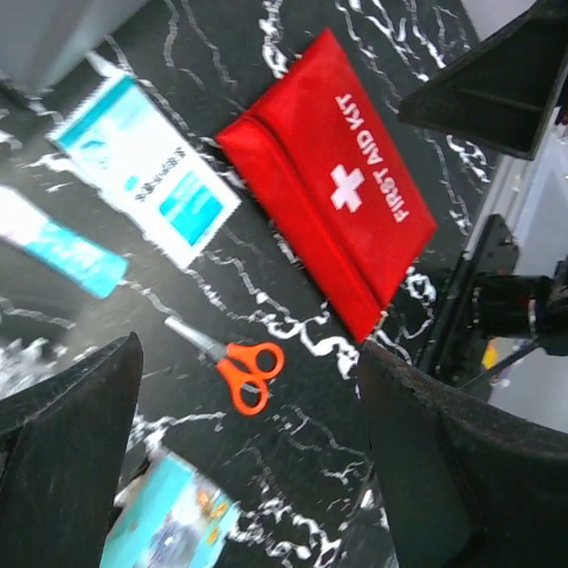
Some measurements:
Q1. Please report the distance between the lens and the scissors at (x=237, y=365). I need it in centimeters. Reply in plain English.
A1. The distance between the lens and the scissors at (x=237, y=365) is 29.8 cm.

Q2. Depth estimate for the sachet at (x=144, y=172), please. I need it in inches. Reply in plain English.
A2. From where the picture was taken, the sachet at (x=144, y=172) is about 10.2 in away.

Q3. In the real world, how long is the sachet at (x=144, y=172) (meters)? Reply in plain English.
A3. Tip to tip, the sachet at (x=144, y=172) measures about 0.102 m.

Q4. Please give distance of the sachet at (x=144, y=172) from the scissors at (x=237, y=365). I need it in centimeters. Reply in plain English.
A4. The sachet at (x=144, y=172) and the scissors at (x=237, y=365) sit about 13.1 cm from each other.

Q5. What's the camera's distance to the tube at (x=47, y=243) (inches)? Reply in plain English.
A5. Seen from the camera, the tube at (x=47, y=243) lies at a depth of 8.9 in.

